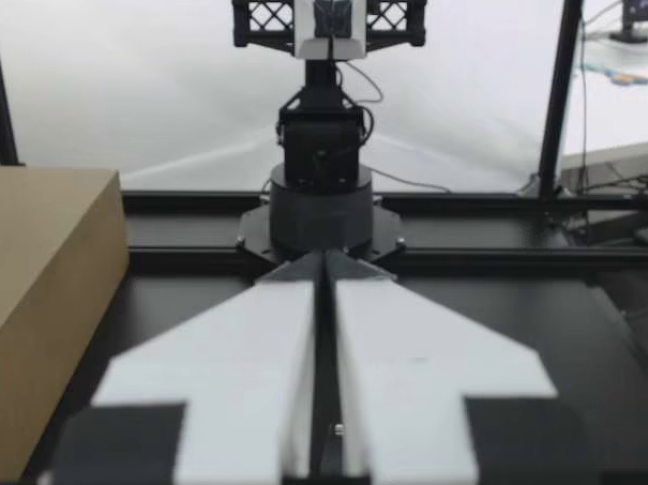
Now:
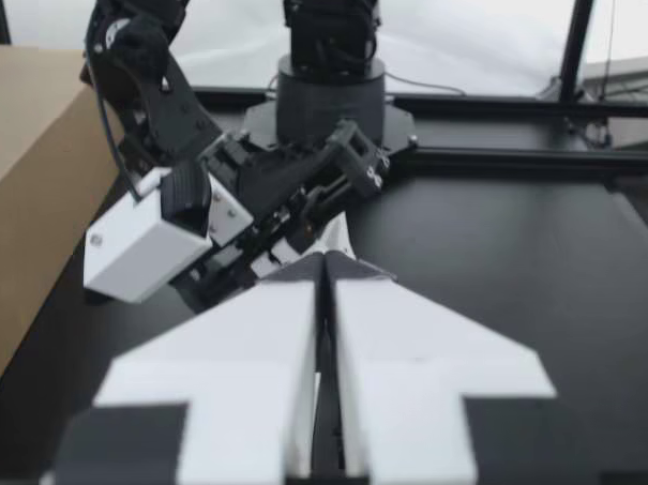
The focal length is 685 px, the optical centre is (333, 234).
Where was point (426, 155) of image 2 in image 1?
[415, 256]
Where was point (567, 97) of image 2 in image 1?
[546, 193]
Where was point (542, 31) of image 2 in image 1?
[519, 131]
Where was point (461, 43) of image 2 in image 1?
[443, 142]
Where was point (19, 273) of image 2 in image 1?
[27, 396]
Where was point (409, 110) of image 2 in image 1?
[397, 211]
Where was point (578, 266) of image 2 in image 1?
[565, 366]
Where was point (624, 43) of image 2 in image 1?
[599, 134]
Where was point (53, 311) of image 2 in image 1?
[58, 430]
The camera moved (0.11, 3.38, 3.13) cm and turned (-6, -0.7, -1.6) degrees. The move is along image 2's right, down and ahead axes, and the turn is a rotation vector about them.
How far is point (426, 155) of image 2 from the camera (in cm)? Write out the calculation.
Same point in image 1: (415, 256)
Lens distortion: small
With the camera's turn undone = (415, 256) rotated by (6, 0.7, 1.6) degrees = (424, 187)
Disparity in y = 187 - 155 = 32 px
Pixels from centre = 187 - 234 = -47 px
Depth = (focal length * move down - pixels from centre * move ahead) / disparity = (685 * 3.38 - (-47) * 3.13) / 32 = (2315.3 - (-147.11)) / 32 = 2462.41 / 32 = 77.0 cm
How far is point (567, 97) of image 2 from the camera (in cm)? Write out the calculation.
Same point in image 1: (546, 193)
Lens distortion: small
With the camera's turn undone = (546, 193) rotated by (6, 0.7, 1.6) degrees = (560, 126)
Disparity in y = 126 - 97 = 29 px
Pixels from centre = 126 - 234 = -108 px
Depth = (focal length * move down - pixels from centre * move ahead) / disparity = (685 * 3.38 - (-108) * 3.13) / 29 = (2315.3 - (-338.04)) / 29 = 2653.34 / 29 = 91.5 cm
